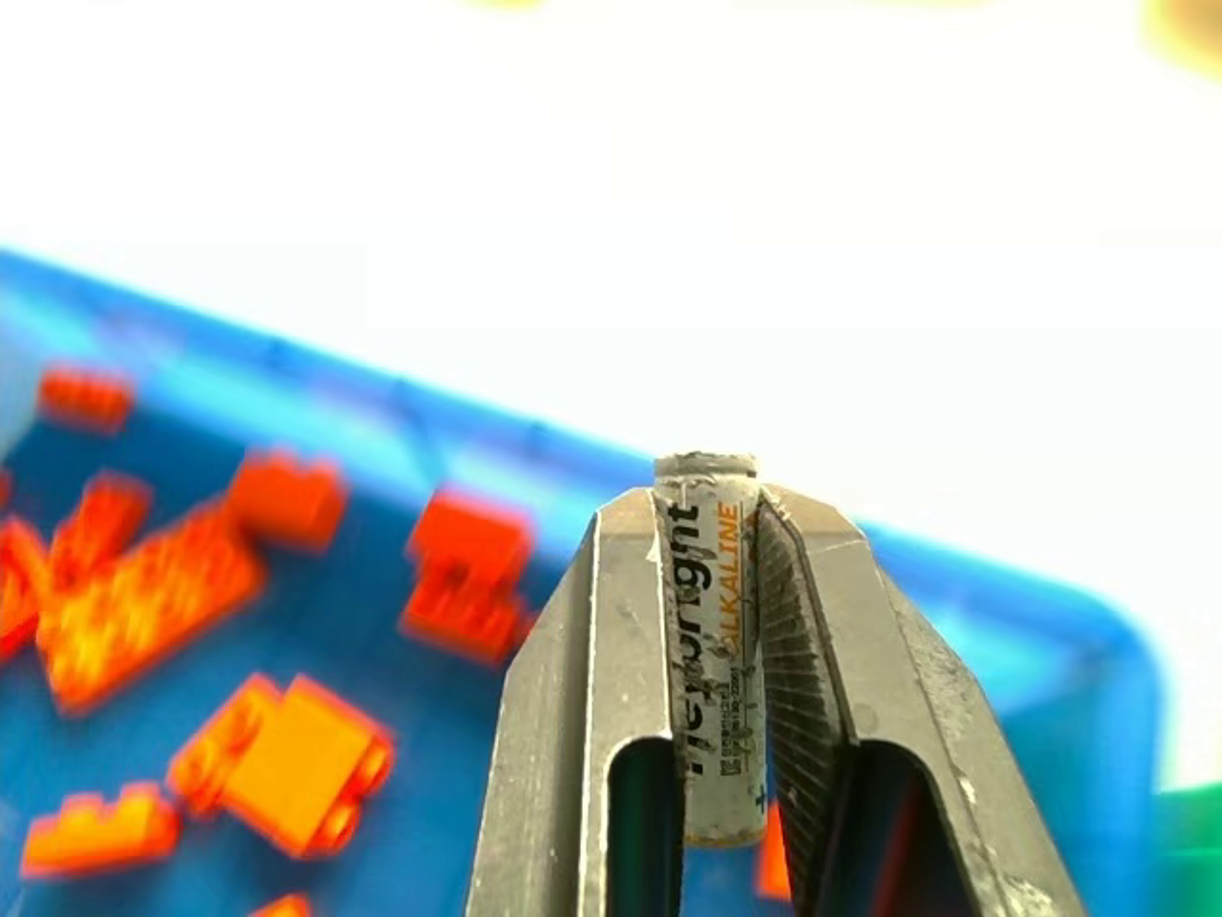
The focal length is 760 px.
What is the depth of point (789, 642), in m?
0.073
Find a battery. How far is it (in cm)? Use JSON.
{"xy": [707, 491], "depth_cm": 9.2}
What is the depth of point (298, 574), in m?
0.210
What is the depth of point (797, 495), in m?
0.091
